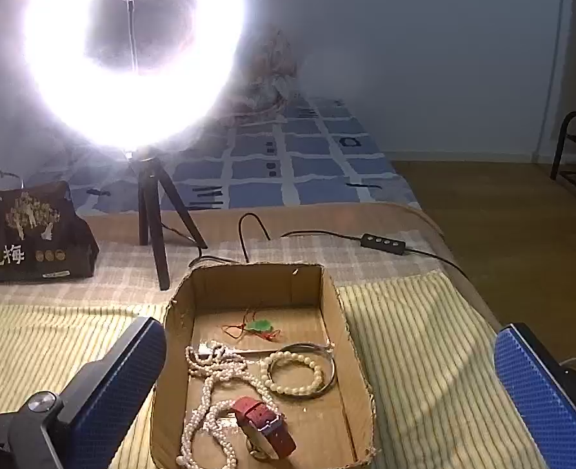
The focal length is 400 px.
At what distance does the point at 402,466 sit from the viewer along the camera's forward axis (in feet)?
0.981

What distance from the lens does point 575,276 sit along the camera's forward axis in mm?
1020

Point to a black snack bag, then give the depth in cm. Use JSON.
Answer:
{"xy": [24, 236], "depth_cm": 50.0}

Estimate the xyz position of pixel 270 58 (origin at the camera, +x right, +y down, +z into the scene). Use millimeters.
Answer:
(-60, -527, 1117)

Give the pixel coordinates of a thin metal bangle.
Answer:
(325, 351)

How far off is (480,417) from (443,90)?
171.2cm

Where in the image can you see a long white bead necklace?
(208, 427)

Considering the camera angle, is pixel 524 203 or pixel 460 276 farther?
pixel 524 203

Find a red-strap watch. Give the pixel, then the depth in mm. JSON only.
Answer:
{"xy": [263, 424], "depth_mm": 285}

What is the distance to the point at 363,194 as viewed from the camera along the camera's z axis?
2.664 feet

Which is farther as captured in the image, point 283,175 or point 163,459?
point 283,175

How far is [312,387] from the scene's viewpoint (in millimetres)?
375

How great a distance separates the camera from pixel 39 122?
39.01 inches

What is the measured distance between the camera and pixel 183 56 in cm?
43.2

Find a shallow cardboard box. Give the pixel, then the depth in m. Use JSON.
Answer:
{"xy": [357, 375], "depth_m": 0.333}

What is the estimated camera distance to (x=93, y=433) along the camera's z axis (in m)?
0.074

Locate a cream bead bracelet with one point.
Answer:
(298, 375)

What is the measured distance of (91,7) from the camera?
384mm

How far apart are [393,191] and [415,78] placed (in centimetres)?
111.5

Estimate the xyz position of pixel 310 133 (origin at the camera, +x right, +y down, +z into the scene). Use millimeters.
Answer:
(67, -310, 1198)

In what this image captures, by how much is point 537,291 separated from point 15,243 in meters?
1.245

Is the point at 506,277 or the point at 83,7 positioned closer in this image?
the point at 83,7

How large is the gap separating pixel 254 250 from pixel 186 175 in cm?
39.5
